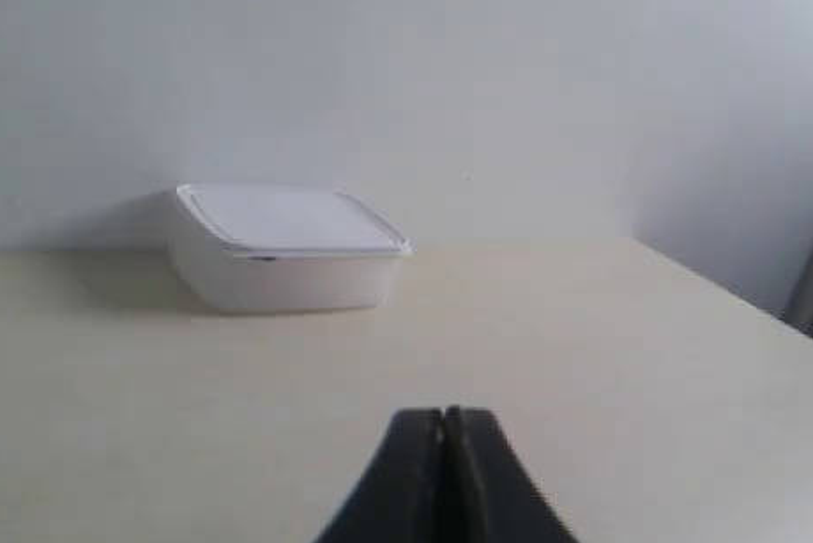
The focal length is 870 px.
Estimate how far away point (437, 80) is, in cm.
84.8
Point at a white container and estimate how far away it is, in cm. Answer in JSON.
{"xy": [258, 248], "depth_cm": 66.1}
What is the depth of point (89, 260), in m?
0.710
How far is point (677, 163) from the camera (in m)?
1.136
